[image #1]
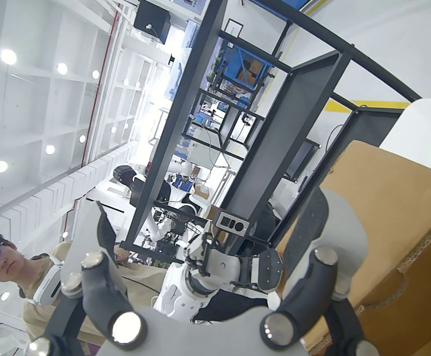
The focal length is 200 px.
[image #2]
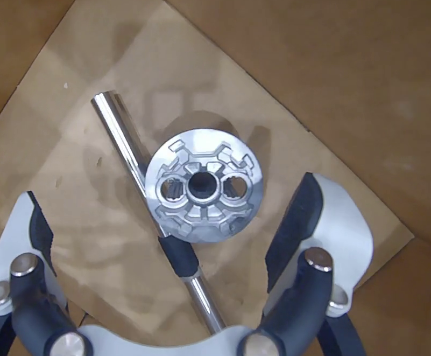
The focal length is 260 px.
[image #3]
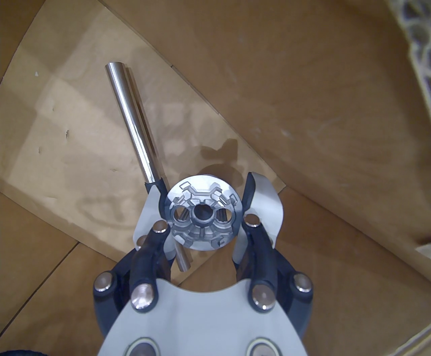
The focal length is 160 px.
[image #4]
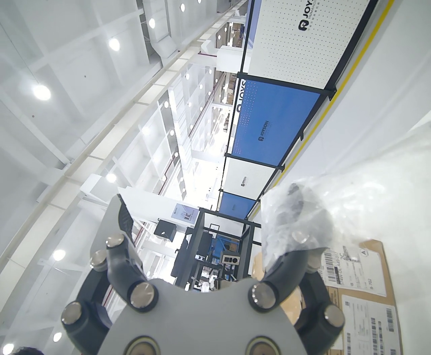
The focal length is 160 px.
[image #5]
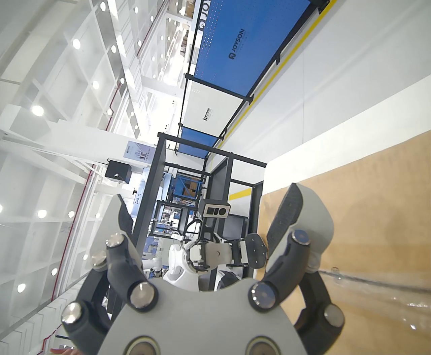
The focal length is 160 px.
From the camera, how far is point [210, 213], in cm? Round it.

35

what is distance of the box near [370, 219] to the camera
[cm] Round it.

14

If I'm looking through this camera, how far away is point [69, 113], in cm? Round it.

360

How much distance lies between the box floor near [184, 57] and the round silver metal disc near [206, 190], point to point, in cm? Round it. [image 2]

10

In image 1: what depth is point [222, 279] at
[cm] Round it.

30

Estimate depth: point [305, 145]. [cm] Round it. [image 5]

48

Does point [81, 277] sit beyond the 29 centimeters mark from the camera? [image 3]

Nope.

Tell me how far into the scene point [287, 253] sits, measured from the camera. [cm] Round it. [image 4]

7

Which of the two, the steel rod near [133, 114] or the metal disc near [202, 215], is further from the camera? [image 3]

steel rod

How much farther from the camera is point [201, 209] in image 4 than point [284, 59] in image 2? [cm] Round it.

89

